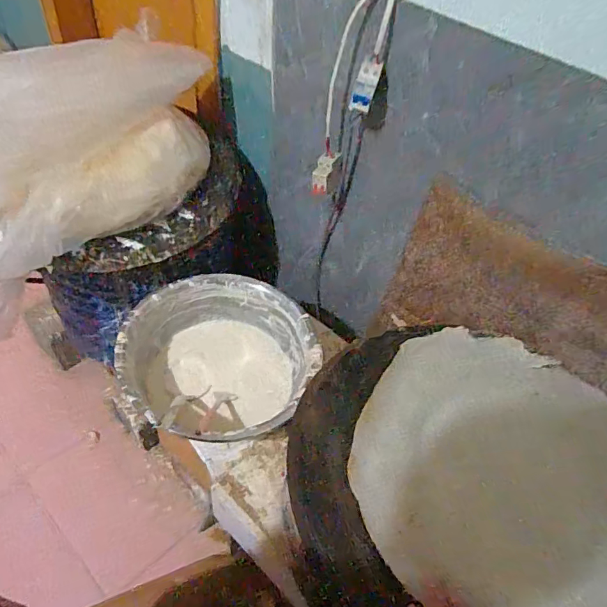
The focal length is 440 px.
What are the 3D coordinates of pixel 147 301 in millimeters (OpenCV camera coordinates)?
(-330, 4, 901)

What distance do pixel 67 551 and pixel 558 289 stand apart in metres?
1.38

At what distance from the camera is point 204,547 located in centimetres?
109.1

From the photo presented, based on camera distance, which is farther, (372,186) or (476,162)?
(372,186)

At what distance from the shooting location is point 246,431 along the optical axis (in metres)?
0.74

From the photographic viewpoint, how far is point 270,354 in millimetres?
971

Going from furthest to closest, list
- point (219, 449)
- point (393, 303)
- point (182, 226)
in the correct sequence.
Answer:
point (393, 303) → point (182, 226) → point (219, 449)

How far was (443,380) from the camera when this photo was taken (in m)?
0.75

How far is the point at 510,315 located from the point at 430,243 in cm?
22.3

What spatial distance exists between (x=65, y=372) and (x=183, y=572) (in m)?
0.79

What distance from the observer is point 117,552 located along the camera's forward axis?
110.8cm

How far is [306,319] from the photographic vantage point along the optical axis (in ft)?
3.11

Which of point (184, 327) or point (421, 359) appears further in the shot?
point (184, 327)

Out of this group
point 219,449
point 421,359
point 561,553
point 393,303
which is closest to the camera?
point 561,553

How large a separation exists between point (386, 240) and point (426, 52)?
0.35m

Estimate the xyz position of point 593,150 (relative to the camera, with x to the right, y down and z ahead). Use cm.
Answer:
(44.3, -22.2, 79.4)

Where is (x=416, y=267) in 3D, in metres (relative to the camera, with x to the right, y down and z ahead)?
(0.242, -0.065, 1.037)

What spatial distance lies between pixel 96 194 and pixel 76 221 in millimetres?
77

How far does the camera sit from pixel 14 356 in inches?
56.76

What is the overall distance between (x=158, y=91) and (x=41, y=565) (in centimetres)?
126.6

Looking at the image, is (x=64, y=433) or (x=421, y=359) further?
(x=64, y=433)

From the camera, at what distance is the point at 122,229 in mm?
889

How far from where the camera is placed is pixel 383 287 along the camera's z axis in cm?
109.4
